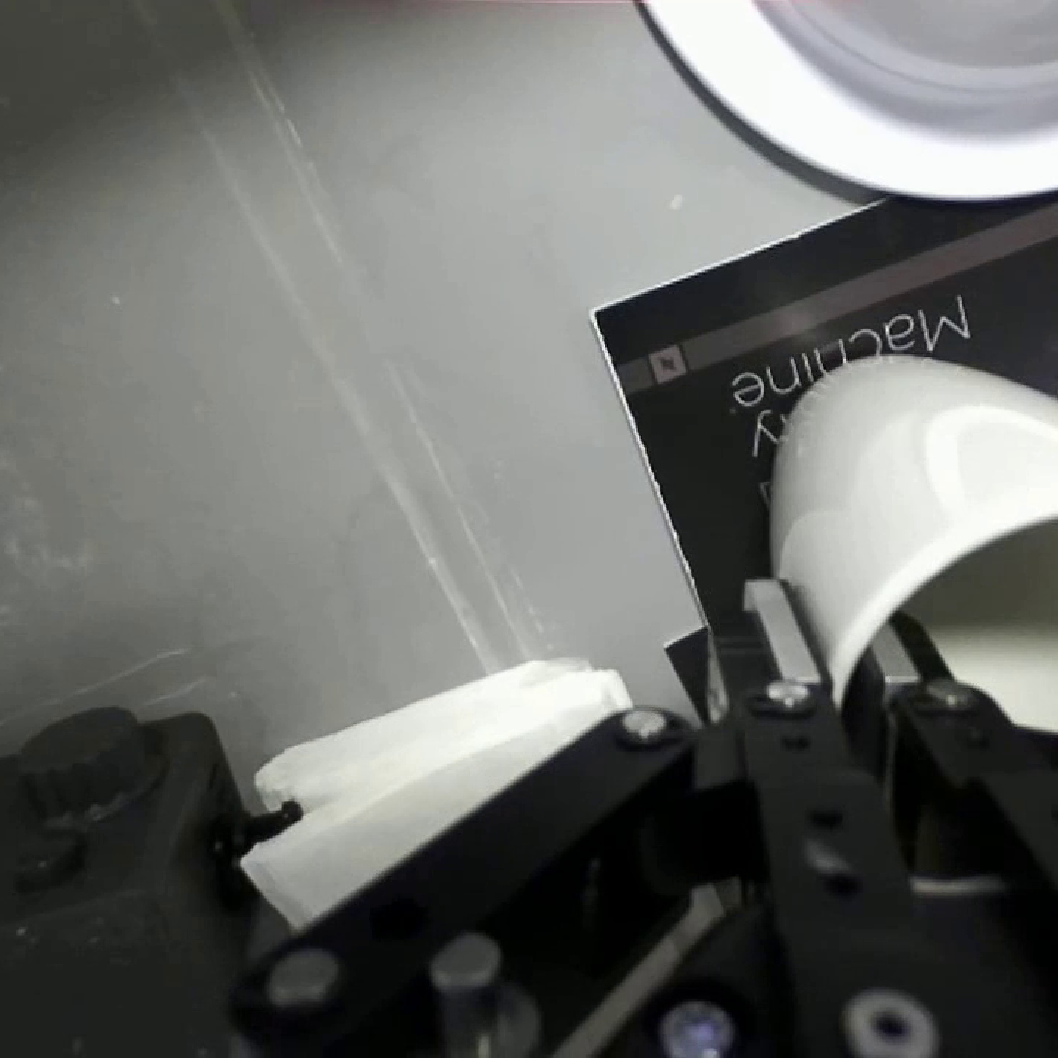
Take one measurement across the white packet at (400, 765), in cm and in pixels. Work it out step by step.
Physical size ≈ 8.7 cm
Opposite edges: (244, 872), (555, 661)
Apparent size = √((555 − 244)² + (872 − 661)²) = 376 px
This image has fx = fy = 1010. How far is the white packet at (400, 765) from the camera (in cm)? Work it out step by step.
Depth = focal length × physical size ÷ apparent size = 1010 × 8.7 ÷ 376 = 23.4 cm
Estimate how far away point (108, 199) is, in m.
0.212
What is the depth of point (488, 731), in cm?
24.0
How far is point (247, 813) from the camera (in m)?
0.265
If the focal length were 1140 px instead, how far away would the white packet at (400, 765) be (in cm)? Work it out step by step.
Depth = focal length × physical size ÷ apparent size = 1140 × 8.7 ÷ 376 = 26.4 cm
